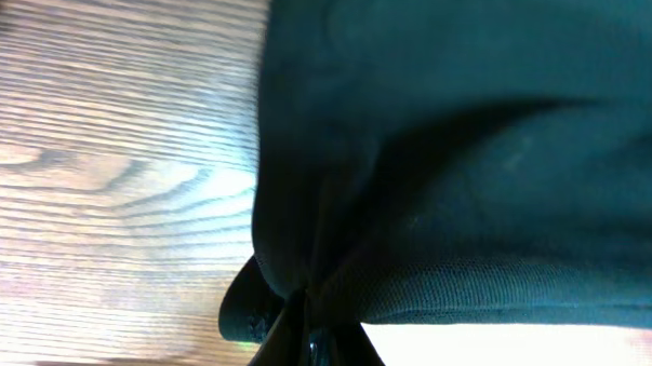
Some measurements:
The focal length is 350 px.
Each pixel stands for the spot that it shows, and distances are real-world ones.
How much is the distance from the spot at pixel 564,162 to the spot at pixel 108,179? Around 8.5 inches, point to point.
What distance separates the spot at pixel 564,162 from the camera? The camera is 6.5 inches from the spot at pixel 564,162.
I'm trying to tell which is farther from the camera, the spot at pixel 108,179 or the spot at pixel 311,75. Looks like the spot at pixel 108,179.
The spot at pixel 604,135 is how far from the camera? It's 6.3 inches away.
What's the depth to the spot at pixel 501,94? That's 5.7 inches.
How far from the camera would you say the spot at pixel 203,31 is? It's 5.0 inches away.
How far back from the lens is the spot at pixel 171,192? It's 6.7 inches away.
Determine the distance from the spot at pixel 171,192 to the spot at pixel 203,31. Roughly 3.1 inches in a straight line.
